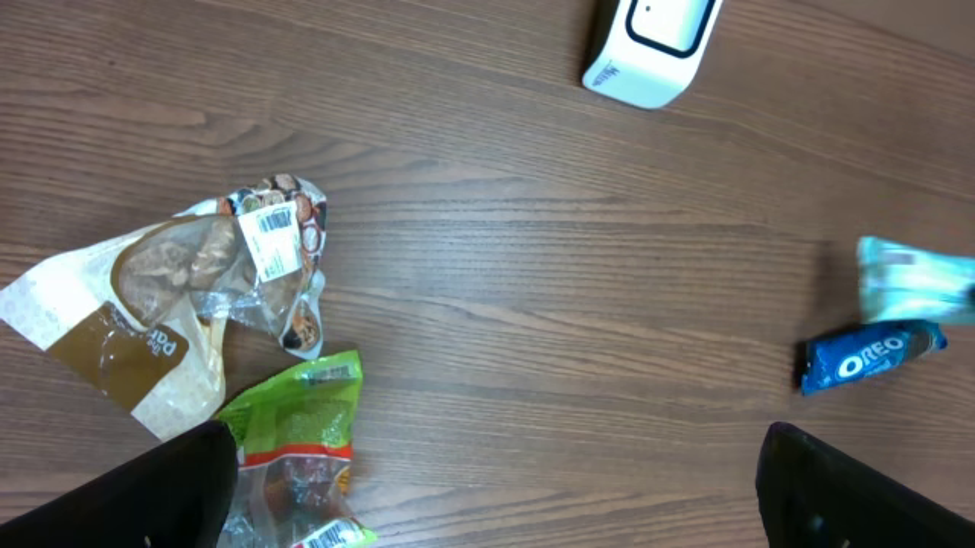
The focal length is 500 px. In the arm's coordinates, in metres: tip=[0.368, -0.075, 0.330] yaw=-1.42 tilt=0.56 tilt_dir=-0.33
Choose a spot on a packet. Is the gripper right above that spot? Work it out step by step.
Packet: pixel (124, 305)
Spot straight below the gripper: (376, 328)
Offset right in the image ≈ -0.172 m
Offset up in the image ≈ 0.021 m
Image right, in the arm's axes = (cos(yaw), sin(yaw)) = (cos(-1.42), sin(-1.42)) = (0.150, -0.989)
Image up, in the arm's axes = (-sin(yaw), cos(yaw)) = (0.989, 0.150)
Move = offset right * image right + offset up * image up = -0.172 * (0.150, -0.989) + 0.021 * (0.989, 0.150) = (-0.005, 0.173) m
Goal = tip + move = (0.368, -0.075) + (-0.005, 0.173) = (0.363, 0.098) m
Distance to move = sqrt((-0.005)^2 + 0.173^2) = 0.173 m
Lined up (within 0.02 m)? 0.173 >= 0.02, so no
